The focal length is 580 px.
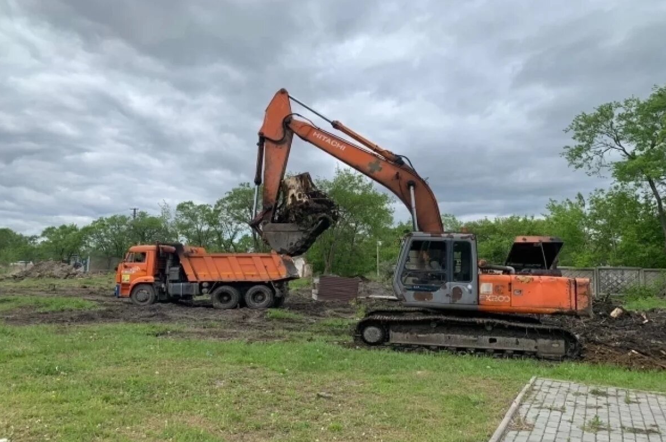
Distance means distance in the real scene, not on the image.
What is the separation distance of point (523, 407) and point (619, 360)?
5.02 m

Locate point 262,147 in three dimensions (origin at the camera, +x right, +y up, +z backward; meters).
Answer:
(-1.91, 1.99, -15.67)

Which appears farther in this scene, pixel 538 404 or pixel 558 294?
pixel 558 294

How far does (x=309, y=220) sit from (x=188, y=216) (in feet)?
159

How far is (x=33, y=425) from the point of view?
571cm

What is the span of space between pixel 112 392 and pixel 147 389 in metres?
0.42

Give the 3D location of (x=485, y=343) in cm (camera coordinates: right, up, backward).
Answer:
(301, -243, -1136)

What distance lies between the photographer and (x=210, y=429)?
5.82 metres

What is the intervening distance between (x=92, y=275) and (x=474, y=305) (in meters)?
44.6

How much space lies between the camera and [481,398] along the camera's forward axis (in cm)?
730

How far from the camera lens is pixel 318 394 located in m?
7.36

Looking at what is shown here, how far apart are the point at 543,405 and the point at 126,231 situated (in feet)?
235

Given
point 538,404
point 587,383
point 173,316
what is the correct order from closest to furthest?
point 538,404 < point 587,383 < point 173,316

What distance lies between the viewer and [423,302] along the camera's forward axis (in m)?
11.5

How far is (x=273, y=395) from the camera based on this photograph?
23.9 ft

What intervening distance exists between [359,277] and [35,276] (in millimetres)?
25201

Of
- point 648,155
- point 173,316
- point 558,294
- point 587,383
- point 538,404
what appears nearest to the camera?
point 538,404

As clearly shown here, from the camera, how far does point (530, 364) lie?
10.5 metres

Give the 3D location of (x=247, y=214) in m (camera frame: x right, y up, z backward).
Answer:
(-8.40, 0.68, -56.22)

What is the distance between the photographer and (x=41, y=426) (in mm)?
5665

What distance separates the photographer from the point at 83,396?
6825 mm

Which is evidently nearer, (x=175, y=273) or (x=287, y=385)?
(x=287, y=385)

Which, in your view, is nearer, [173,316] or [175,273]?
[173,316]
